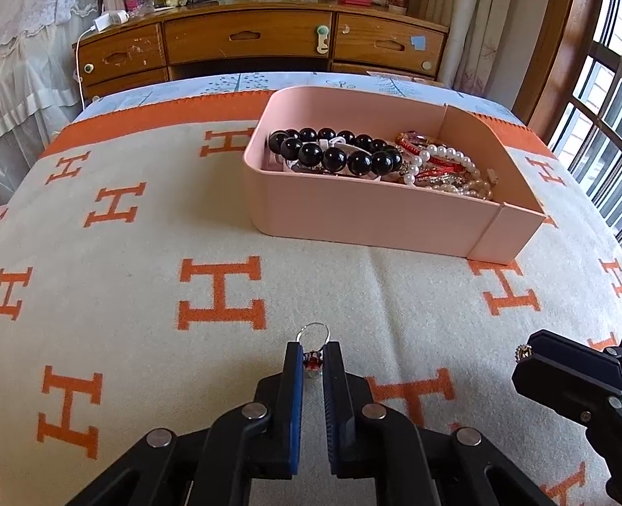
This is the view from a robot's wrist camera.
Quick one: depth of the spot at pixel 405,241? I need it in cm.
17.3 cm.
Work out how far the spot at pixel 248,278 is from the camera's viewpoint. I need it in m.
0.160 m.
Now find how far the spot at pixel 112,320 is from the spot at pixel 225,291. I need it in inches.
2.7 in.
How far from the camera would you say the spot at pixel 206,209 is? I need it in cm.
19.1 cm.
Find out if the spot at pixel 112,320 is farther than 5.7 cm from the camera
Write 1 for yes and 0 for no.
1
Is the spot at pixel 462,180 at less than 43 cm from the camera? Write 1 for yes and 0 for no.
1
